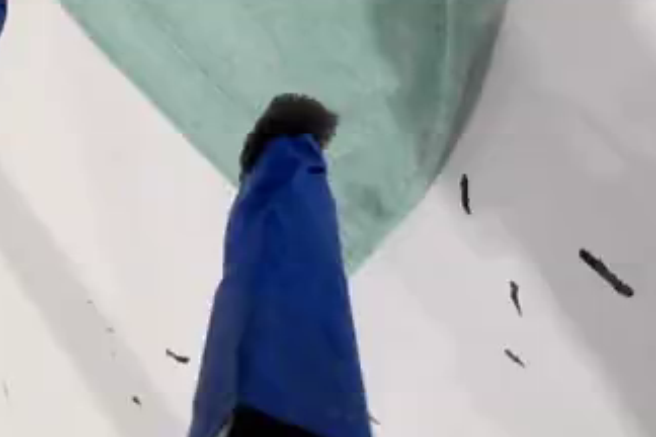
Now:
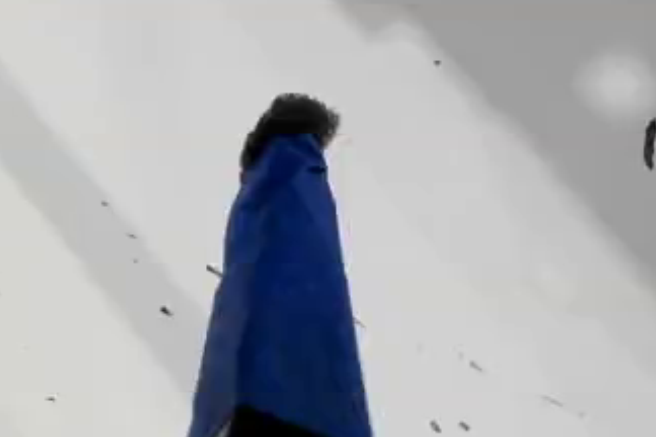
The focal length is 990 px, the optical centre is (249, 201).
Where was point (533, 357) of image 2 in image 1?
[417, 402]
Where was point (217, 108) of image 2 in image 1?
[175, 201]
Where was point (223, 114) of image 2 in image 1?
[179, 206]
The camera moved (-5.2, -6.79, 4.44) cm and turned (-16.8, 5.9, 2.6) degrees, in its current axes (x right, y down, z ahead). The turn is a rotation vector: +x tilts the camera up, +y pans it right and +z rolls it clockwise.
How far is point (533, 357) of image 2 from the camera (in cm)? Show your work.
Same point in image 1: (417, 402)
Lens distortion: small
Without the rotation = (417, 402) rotated by (16.8, -5.9, -2.6) degrees = (313, 103)
Parallax in y = 103 - 357 = -254 px
Pixels from centre = 103 - 201 = -98 px
Depth = (focal length * move down - pixels from centre * move ahead) / parallax = (990 * (-6.79) - (-98) * 4.44) / (-254) = (-6722.1 - (-435.12)) / (-254) = -6286.98 / (-254) = 24.8 cm
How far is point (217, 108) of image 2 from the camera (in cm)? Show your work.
Same point in image 1: (175, 201)
Lens distortion: small
Without the rotation = (175, 201) rotated by (16.8, -5.9, -2.6) degrees = (58, -94)
Parallax in y = -94 - 108 = -202 px
Pixels from centre = -94 - 201 = -295 px
Depth = (focal length * move down - pixels from centre * move ahead) / parallax = (990 * (-6.79) - (-295) * 4.44) / (-202) = (-6722.1 - (-1309.8)) / (-202) = -5412.3 / (-202) = 26.8 cm
